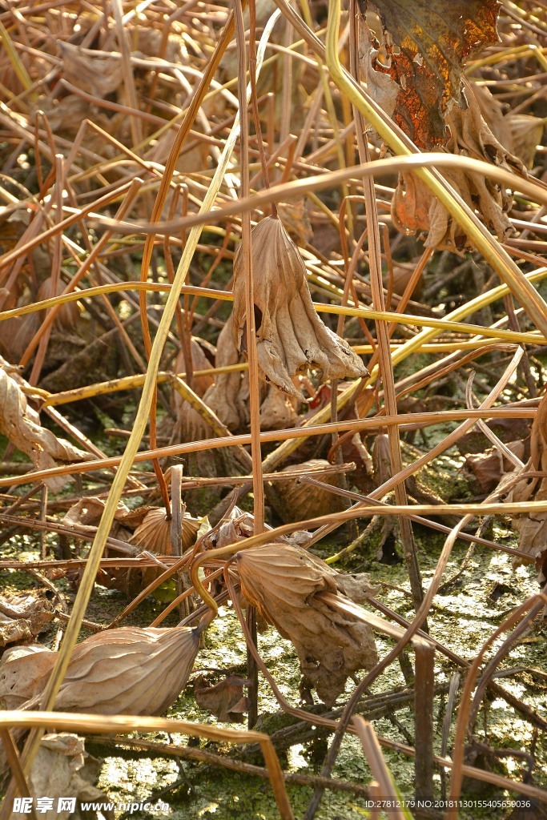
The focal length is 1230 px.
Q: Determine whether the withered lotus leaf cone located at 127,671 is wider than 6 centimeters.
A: yes
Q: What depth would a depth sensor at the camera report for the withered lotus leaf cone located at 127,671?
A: Looks like 143 centimeters.
